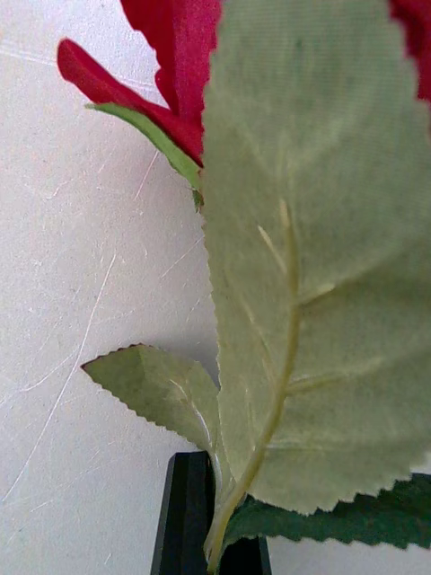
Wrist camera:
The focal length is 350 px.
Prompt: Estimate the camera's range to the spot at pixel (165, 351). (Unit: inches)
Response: 4 inches

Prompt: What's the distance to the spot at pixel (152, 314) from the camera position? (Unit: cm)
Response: 10 centimeters

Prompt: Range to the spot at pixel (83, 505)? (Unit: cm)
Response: 10 centimeters

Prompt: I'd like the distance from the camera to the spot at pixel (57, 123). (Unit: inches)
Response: 4 inches

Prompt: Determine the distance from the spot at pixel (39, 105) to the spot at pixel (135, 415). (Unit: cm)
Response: 9 centimeters

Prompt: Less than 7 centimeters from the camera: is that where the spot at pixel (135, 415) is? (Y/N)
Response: N

